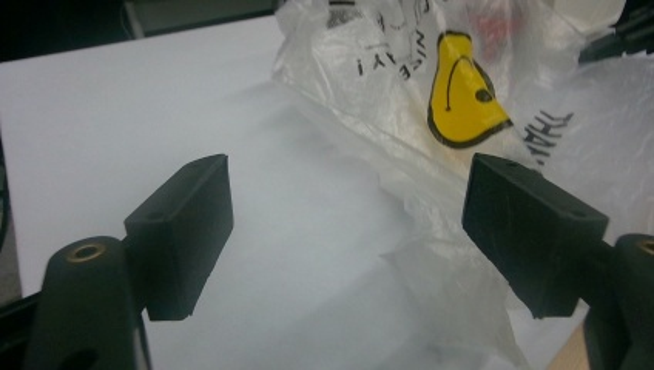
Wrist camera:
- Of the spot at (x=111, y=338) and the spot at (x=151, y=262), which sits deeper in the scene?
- the spot at (x=151, y=262)
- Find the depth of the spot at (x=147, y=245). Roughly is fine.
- 7 cm
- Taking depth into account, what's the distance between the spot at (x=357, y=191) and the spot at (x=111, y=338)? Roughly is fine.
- 20 cm
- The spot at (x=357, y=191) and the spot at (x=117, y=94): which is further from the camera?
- the spot at (x=117, y=94)
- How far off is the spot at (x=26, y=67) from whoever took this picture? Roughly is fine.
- 35 cm
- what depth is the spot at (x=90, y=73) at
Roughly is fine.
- 35 cm
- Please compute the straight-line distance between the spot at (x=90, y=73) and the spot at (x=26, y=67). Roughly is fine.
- 7 cm
